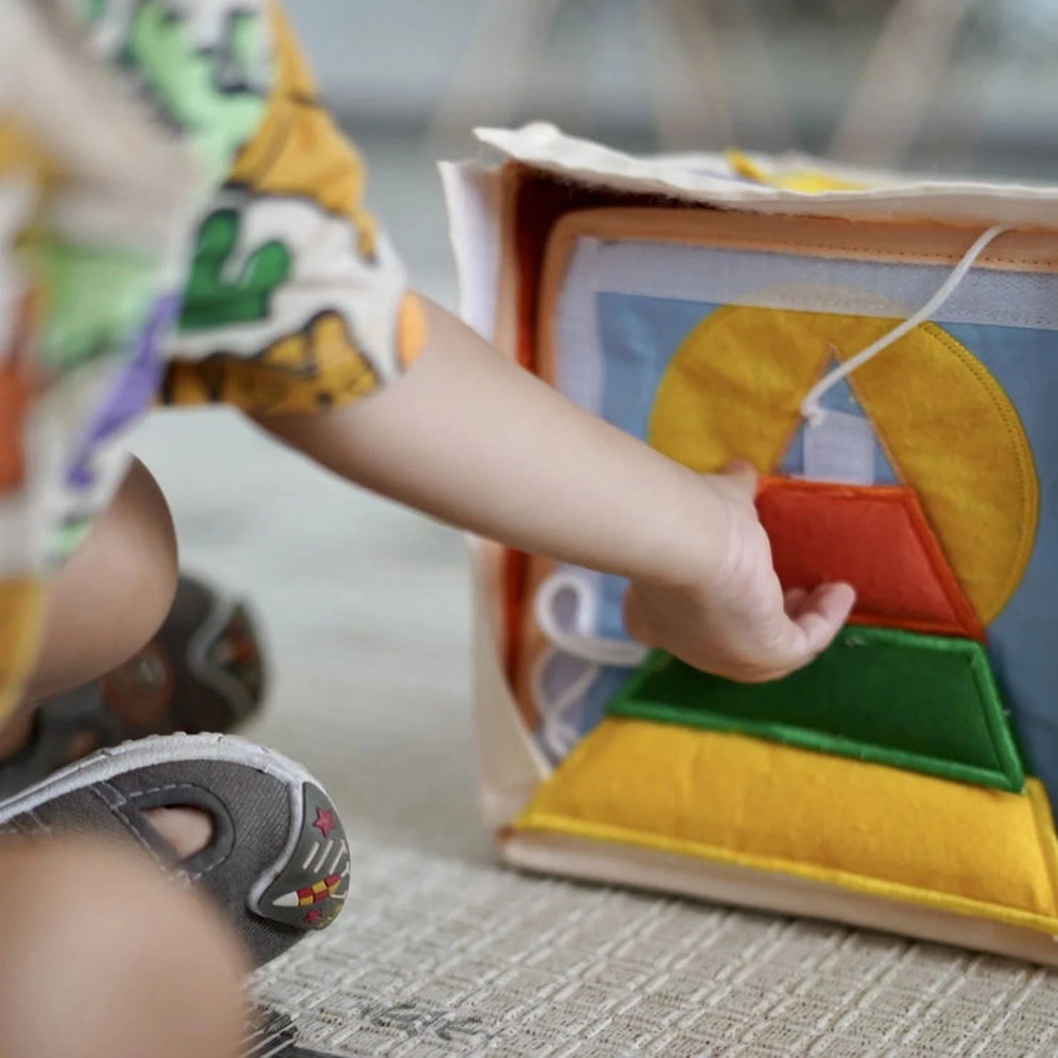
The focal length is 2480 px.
(1) Width across the white string cord at (896, 331), please.
Solution: 0.4 cm
(2) Between the white string cord at (896, 331) and the yellow felt circle at (900, 404), which object is physically bigger?
Options: the white string cord | the yellow felt circle
Solution: the yellow felt circle
(3) The white string cord at (896, 331) — depth?
Options: 280.6 cm | 79.3 cm | 42.1 cm | 149.1 cm
Solution: 79.3 cm
